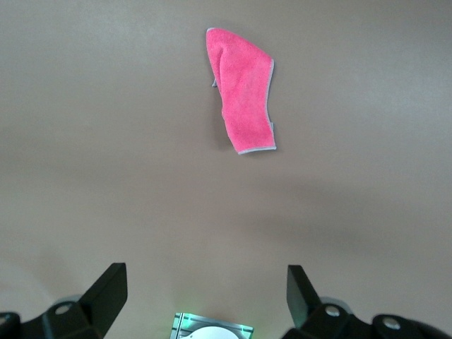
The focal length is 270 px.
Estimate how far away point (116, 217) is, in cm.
59.3
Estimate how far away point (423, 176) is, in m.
0.560
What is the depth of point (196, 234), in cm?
60.1
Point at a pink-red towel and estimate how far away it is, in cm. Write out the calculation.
Position in the image: (242, 67)
Opposite edges: (236, 34), (259, 150)
Size in pixels = √((259 - 236)² + (150 - 34)²) = 118 px
Real size ≈ 21.0 cm
Depth = focal length × real size / size in pixels = 270 × 21.0 / 118 = 48.1 cm
